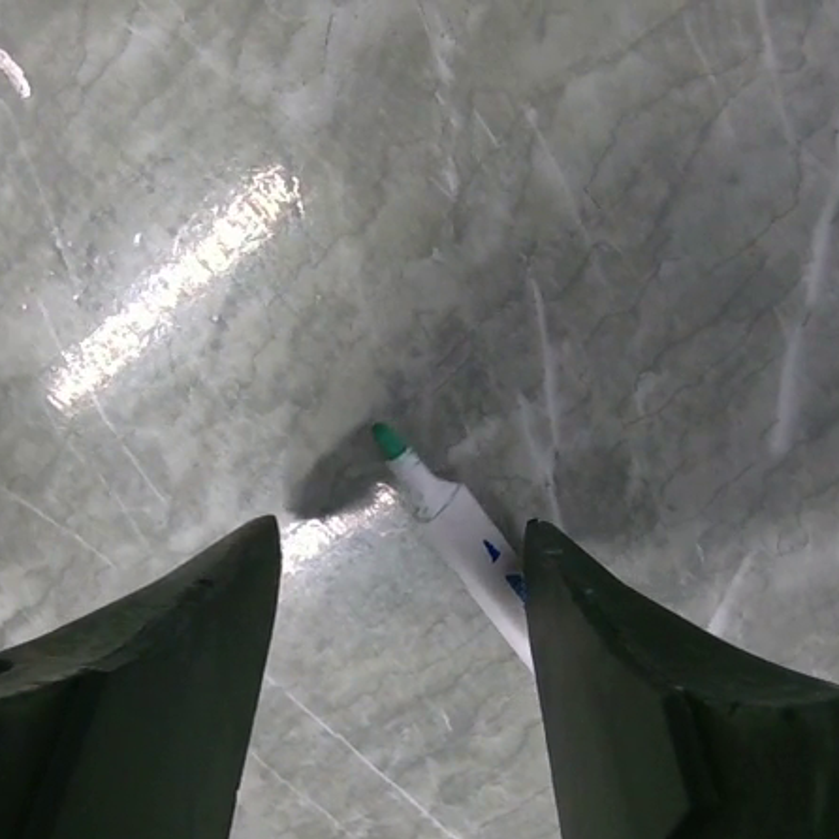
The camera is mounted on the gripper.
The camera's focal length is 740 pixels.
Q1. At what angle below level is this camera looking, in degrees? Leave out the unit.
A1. 67

